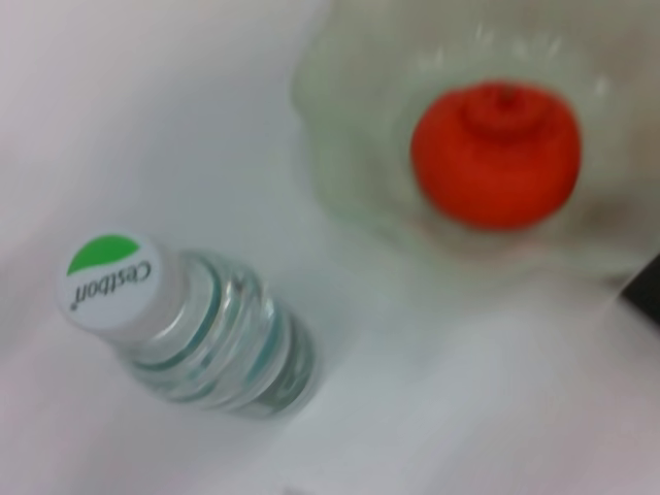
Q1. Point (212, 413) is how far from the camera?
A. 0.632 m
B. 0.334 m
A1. B. 0.334 m

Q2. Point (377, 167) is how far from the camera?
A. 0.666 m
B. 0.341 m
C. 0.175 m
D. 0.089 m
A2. B. 0.341 m

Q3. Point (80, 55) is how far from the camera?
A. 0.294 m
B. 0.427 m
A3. B. 0.427 m

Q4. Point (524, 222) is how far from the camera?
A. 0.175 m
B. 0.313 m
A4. B. 0.313 m

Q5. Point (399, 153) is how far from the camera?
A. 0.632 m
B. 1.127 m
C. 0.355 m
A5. C. 0.355 m

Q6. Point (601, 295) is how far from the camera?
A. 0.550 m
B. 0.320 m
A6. B. 0.320 m

